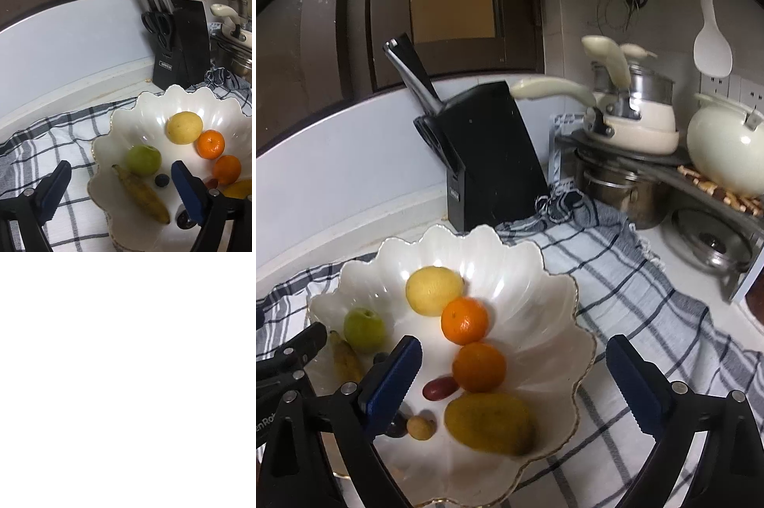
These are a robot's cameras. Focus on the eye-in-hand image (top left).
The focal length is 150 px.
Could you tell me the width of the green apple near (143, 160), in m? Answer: 0.051 meters.
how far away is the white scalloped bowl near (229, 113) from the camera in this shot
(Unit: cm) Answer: 22.1 centimeters.
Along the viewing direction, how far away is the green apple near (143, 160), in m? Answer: 0.194 meters.
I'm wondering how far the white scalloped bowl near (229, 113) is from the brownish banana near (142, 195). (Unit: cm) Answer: 21.2 centimeters.
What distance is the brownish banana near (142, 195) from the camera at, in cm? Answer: 16.7 centimeters.
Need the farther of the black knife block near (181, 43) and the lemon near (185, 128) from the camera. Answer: The black knife block.
